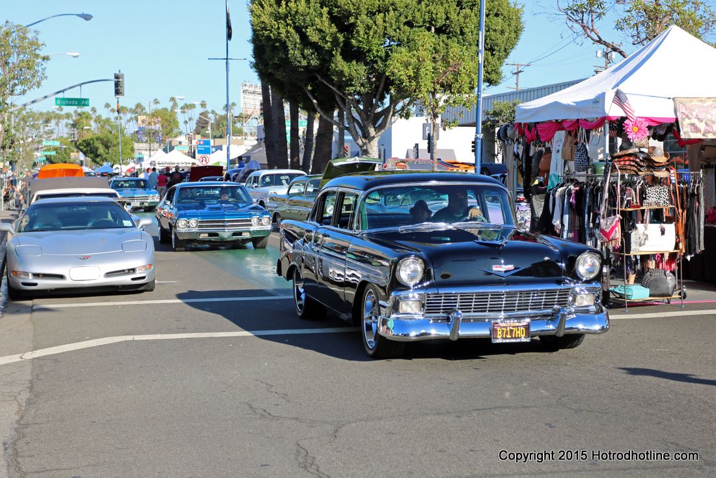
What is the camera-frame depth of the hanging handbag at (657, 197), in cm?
1093.8
